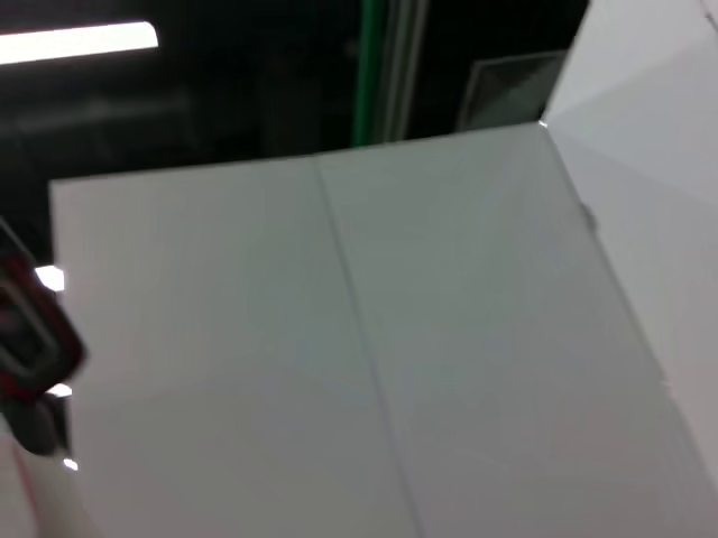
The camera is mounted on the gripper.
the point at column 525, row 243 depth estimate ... 1.048 m
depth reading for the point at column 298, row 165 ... 1.057 m
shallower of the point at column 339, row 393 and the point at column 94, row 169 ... the point at column 339, row 393
